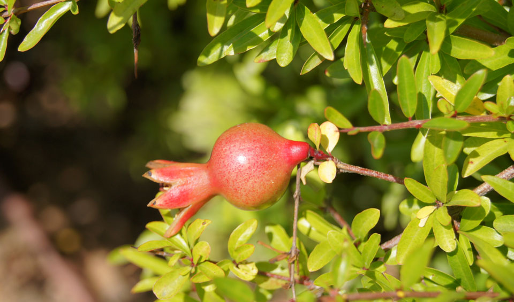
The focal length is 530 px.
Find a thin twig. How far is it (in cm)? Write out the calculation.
Location: (419, 124)
Opposite edges: (340, 131), (504, 118)
Apparent span = sqrt((504 - 340)**2 + (131 - 118)**2) = 165 px
Physical span ~ 5.7 cm
Depth = focal length * physical span / apparent span = 530 * 5.7 / 165 = 18.3 cm
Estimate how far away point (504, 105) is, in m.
0.19
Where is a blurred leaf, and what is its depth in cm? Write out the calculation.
Location: (229, 39)
Opposite edges: (197, 63), (263, 15)
Apparent span = sqrt((263 - 197)**2 + (63 - 15)**2) = 82 px
Physical span ~ 3.3 cm
Depth = focal length * physical span / apparent span = 530 * 3.3 / 82 = 21.3 cm
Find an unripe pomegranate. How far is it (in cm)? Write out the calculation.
Location: (229, 172)
Opposite edges: (149, 203), (308, 147)
Apparent span = sqrt((308 - 149)**2 + (203 - 147)**2) = 169 px
Physical span ~ 6.8 cm
Depth = focal length * physical span / apparent span = 530 * 6.8 / 169 = 21.3 cm
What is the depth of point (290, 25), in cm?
20.6
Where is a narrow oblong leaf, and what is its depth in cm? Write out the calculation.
Location: (406, 87)
Opposite edges: (403, 55), (409, 117)
Apparent span = sqrt((409 - 403)**2 + (117 - 55)**2) = 62 px
Physical span ~ 2.2 cm
Depth = focal length * physical span / apparent span = 530 * 2.2 / 62 = 18.8 cm
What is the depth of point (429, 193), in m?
0.20
